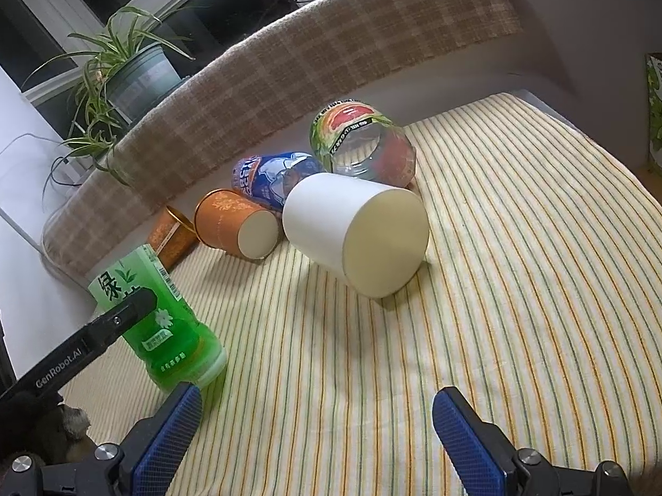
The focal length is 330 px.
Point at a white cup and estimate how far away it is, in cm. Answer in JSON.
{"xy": [357, 231], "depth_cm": 18.4}
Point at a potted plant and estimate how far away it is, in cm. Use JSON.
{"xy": [119, 79], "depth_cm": 41.1}
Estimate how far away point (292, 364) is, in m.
0.23
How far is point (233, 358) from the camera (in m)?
0.27
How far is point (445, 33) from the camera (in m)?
0.29
